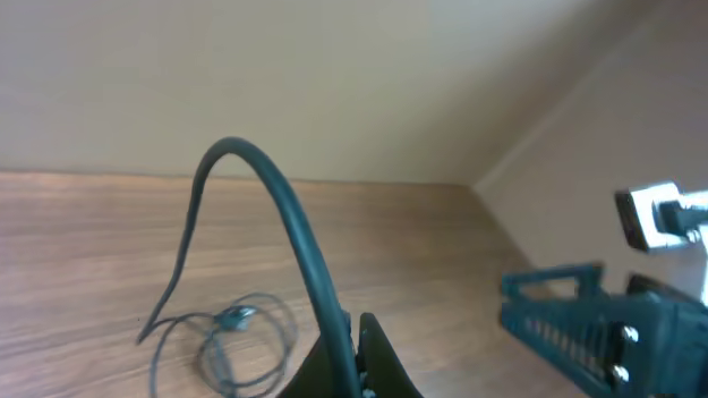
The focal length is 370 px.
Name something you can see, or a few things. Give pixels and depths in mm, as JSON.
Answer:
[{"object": "coil", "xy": [225, 327], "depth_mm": 445}]

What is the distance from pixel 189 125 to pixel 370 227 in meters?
0.360

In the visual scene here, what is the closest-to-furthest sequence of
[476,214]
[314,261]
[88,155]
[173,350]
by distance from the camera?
[314,261] → [173,350] → [88,155] → [476,214]

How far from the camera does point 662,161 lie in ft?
2.266

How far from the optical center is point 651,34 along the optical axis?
2.307 feet

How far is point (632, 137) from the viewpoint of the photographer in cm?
73.1

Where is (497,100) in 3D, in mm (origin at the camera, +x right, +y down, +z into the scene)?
(298, -204, 757)

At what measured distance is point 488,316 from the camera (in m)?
0.687

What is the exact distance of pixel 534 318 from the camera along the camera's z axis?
210 millimetres

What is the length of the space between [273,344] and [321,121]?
34.2 cm

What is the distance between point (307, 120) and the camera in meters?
0.588

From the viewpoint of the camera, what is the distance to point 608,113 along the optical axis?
76.7cm

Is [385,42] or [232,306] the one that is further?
[385,42]

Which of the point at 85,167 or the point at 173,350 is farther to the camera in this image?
the point at 85,167

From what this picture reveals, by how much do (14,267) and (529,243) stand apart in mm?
959

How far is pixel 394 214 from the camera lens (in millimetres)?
767

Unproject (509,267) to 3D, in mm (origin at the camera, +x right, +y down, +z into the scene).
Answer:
(358, 157, 841)
